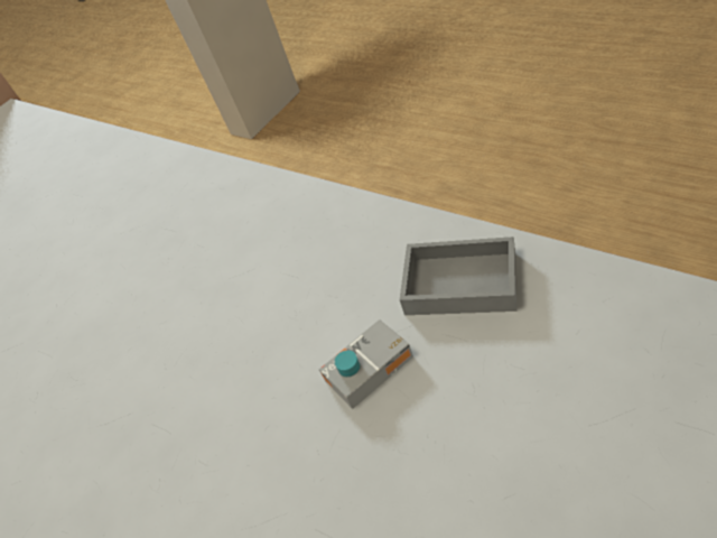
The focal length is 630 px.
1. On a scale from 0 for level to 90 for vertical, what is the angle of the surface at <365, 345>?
0 degrees
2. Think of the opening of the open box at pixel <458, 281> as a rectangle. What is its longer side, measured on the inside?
8 cm
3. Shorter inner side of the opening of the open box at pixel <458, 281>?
5 cm
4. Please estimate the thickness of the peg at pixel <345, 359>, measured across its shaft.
2 cm
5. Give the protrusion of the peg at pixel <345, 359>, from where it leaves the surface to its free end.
1 cm
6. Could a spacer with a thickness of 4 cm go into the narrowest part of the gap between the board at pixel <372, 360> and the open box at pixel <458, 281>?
No
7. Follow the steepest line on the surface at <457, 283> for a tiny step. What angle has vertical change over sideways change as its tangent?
0 degrees
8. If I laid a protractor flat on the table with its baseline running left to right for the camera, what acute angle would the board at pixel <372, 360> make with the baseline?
39 degrees
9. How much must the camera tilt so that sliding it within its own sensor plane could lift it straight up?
46 degrees
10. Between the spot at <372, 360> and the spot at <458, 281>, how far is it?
10 cm
